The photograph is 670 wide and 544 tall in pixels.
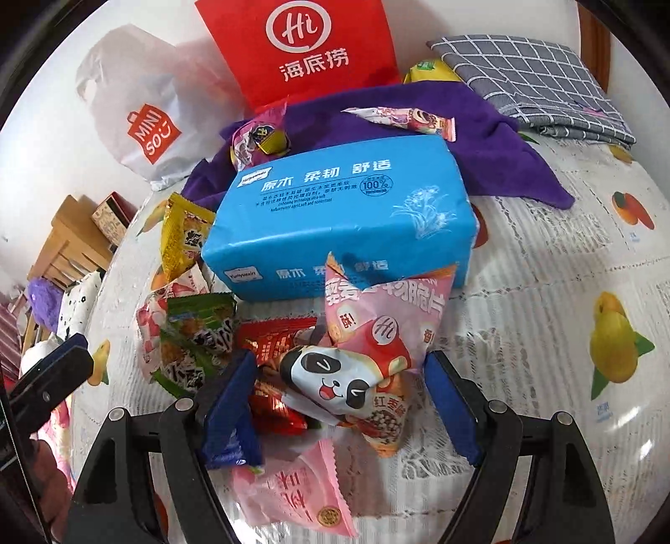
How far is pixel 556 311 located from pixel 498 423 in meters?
0.11

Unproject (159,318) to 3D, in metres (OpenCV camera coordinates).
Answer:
(-0.144, 0.027, 0.167)

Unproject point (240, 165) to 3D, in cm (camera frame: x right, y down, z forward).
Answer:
(-10.9, -12.9, 24.2)

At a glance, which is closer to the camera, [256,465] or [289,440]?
[256,465]

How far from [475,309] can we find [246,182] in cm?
17.0

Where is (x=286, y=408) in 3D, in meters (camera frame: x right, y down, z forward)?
(-0.027, 0.061, 0.115)

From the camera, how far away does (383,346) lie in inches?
3.75

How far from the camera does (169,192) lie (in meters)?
0.35

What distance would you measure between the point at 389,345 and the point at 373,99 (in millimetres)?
331

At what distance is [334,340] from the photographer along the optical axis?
10.3cm

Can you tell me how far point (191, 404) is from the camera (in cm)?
6.9

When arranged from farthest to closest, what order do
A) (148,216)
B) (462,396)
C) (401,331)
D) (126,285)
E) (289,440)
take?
(148,216)
(126,285)
(289,440)
(401,331)
(462,396)

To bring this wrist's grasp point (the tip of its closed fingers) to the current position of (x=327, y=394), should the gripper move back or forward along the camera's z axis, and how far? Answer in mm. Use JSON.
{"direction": "back", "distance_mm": 38}

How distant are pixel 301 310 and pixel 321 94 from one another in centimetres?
31.4

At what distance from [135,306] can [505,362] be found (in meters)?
0.34

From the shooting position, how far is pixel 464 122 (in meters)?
0.22

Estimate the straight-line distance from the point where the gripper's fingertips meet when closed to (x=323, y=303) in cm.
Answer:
4.4

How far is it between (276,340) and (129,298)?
0.806 feet

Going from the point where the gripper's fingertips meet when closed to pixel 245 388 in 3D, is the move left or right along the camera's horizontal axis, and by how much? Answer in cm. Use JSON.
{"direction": "left", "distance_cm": 4.1}

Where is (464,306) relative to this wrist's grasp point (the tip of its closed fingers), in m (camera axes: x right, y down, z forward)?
(0.072, -0.024, 0.010)

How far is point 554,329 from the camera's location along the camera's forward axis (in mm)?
113

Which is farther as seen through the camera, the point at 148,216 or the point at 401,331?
the point at 148,216

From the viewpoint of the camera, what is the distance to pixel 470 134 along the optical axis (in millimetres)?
215

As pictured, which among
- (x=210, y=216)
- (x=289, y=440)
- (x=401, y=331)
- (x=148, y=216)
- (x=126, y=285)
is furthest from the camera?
(x=148, y=216)

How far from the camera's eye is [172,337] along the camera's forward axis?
124 mm

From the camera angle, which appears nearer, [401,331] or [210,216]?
[401,331]

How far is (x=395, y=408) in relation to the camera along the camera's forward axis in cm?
9.6
